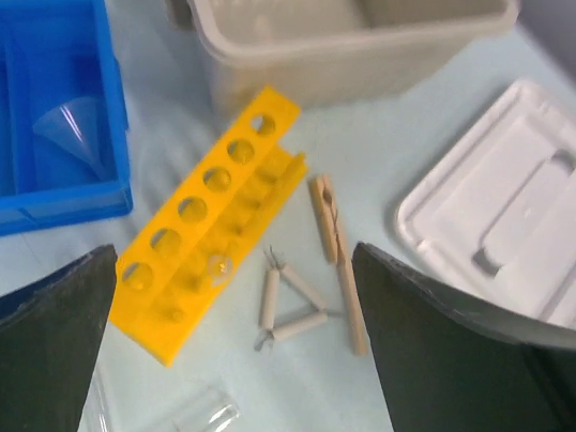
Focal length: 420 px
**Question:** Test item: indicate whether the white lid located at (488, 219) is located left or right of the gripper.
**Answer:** right

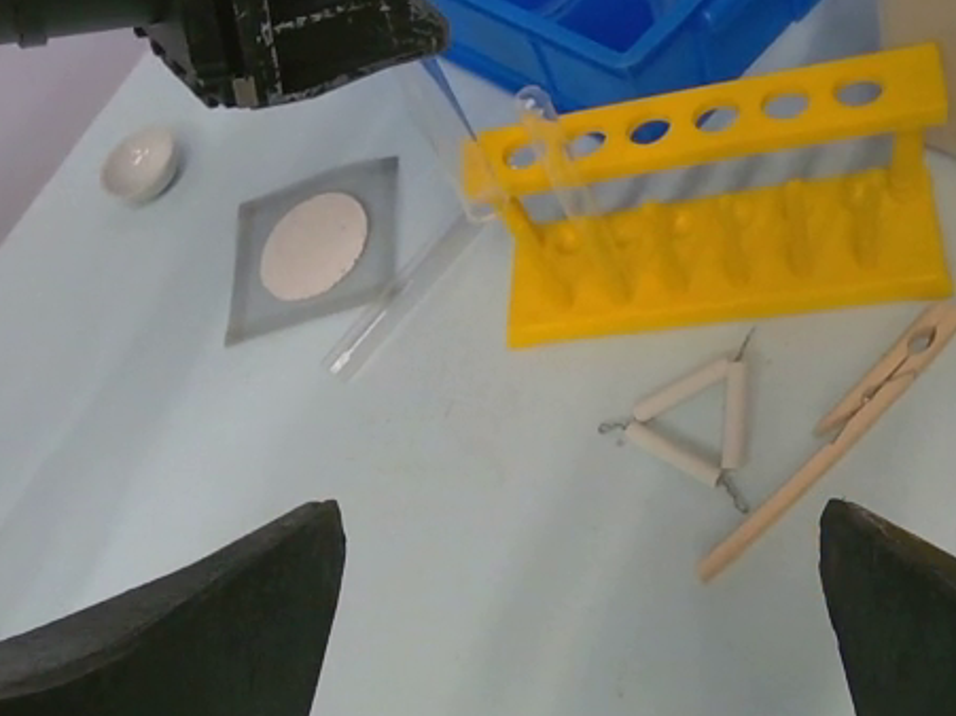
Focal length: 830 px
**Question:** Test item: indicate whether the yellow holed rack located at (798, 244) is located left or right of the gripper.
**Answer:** right

